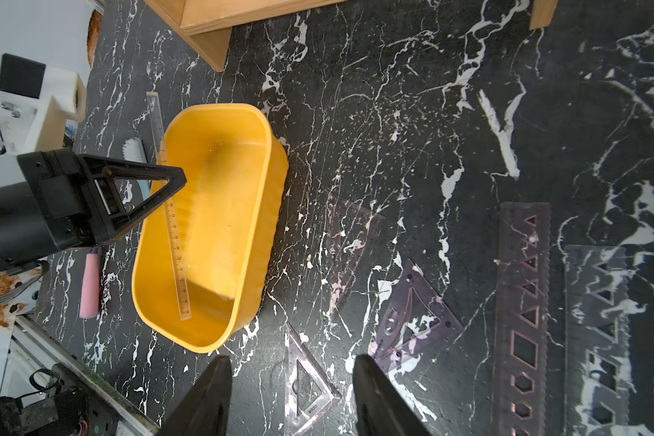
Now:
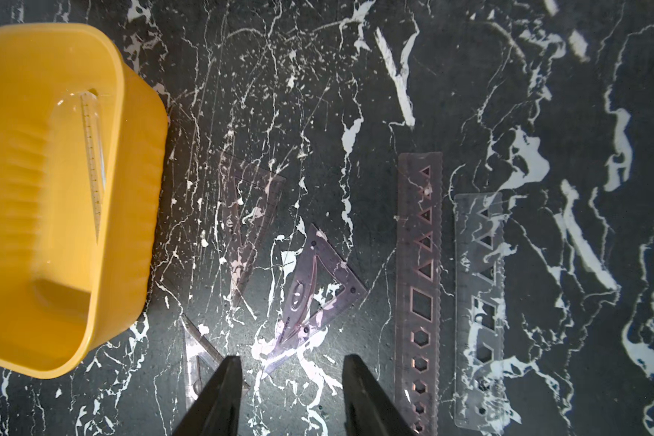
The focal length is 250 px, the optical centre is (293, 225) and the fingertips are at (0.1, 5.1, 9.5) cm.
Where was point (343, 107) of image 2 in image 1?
[444, 159]
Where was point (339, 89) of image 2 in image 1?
[440, 143]
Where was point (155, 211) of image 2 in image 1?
[273, 235]
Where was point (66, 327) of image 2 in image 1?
[201, 317]
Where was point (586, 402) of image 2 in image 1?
out of view
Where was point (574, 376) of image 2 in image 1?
out of view
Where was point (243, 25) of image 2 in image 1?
[354, 91]
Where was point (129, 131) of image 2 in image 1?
[269, 178]
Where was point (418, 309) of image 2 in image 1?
[520, 353]
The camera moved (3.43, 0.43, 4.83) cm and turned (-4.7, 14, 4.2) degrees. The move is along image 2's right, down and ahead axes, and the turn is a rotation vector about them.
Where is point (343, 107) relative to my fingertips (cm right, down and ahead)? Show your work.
Match in image 1: (444, 159)
Lens distortion: small, but non-square pixels can throw off triangulation
Depth by eye: about 20.7 cm
Right of the camera: about 4.2 cm
Down from the camera: about -9.1 cm
Offset = (right, down, depth) - fingertips = (4.2, -9.1, 20.7) - (0.1, 5.1, 9.5) = (4.1, -14.2, 11.2) cm
Between the fingers? no
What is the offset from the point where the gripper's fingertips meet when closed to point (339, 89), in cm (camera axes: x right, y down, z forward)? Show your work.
Match in image 1: (440, 143)
Lens distortion: small, but non-square pixels can throw off triangulation
Depth by eye: about 20.8 cm
Right of the camera: about 3.9 cm
Down from the camera: about -10.6 cm
Offset = (right, down, depth) - fingertips = (3.9, -10.6, 20.8) - (0.1, 5.1, 9.5) = (3.8, -15.7, 11.3) cm
Between the fingers? no
